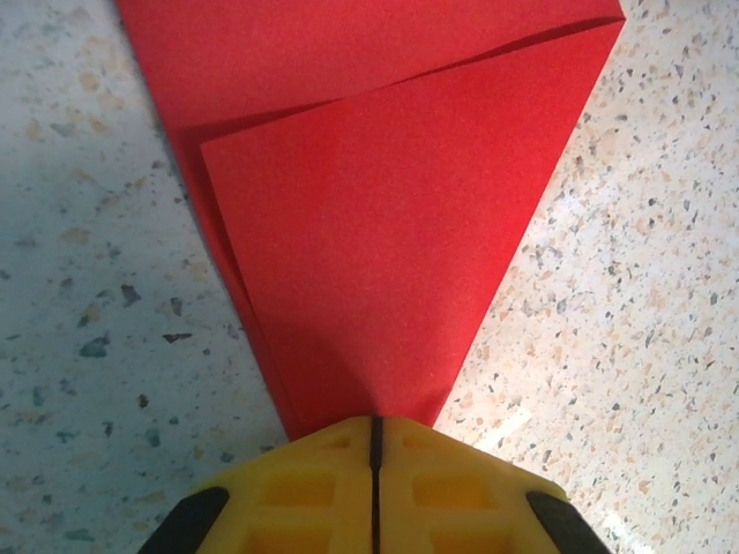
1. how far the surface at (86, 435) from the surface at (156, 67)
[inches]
2.3 in
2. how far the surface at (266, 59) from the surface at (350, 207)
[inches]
1.1 in
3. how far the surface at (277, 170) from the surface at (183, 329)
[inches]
1.2 in
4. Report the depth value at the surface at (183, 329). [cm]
7.5 cm
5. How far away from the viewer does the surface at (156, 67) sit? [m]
0.065 m
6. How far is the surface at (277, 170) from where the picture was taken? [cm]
7.3 cm
